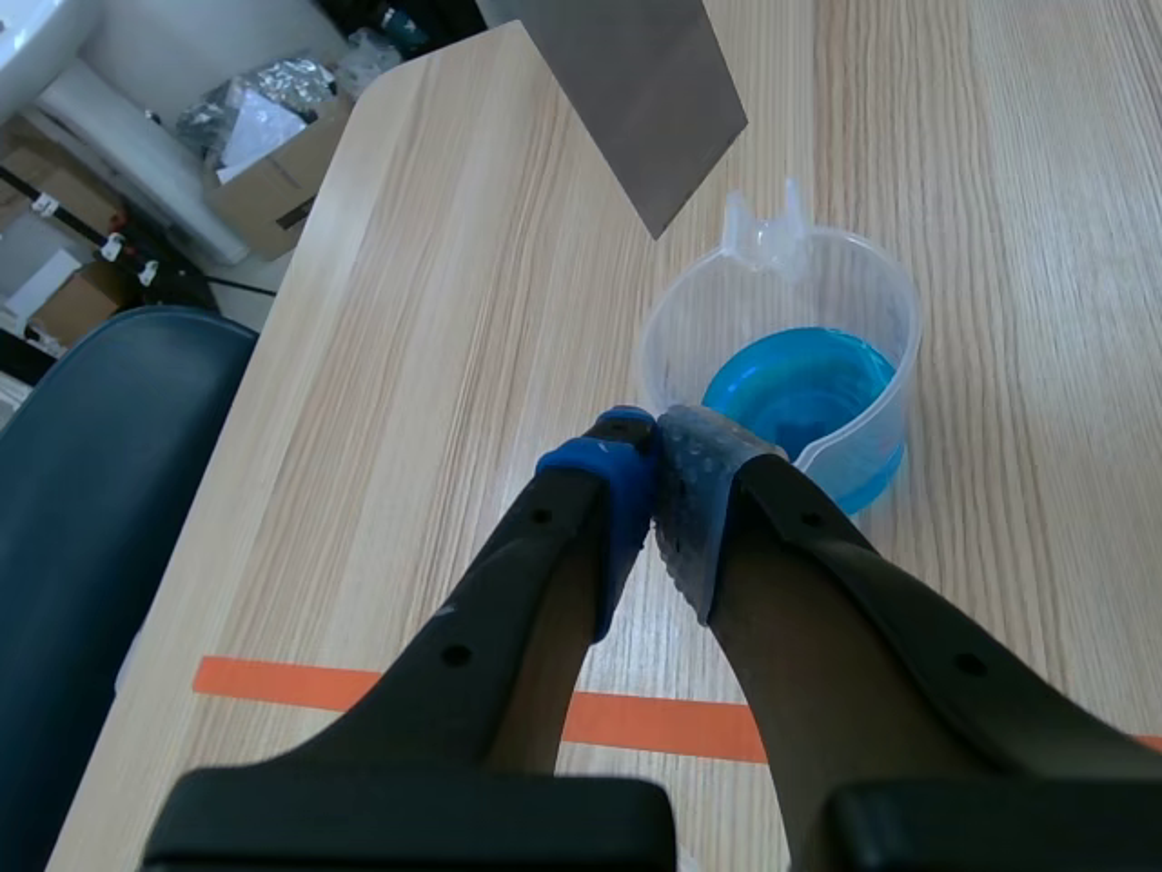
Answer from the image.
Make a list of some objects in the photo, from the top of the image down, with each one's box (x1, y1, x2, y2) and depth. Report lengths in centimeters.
1. clear plastic bag: [336, 27, 401, 100]; 197.3 cm
2. clear plastic bag: [176, 54, 336, 160]; 197.1 cm
3. cardboard box: [203, 98, 350, 260]; 202.0 cm
4. cardboard box: [0, 118, 123, 247]; 181.3 cm
5. clear plastic cup: [637, 180, 921, 514]; 28.3 cm
6. cardboard box: [7, 251, 133, 347]; 182.3 cm
7. dark blue chair: [0, 307, 256, 872]; 48.6 cm
8. orange tape strip: [192, 656, 766, 763]; 26.8 cm

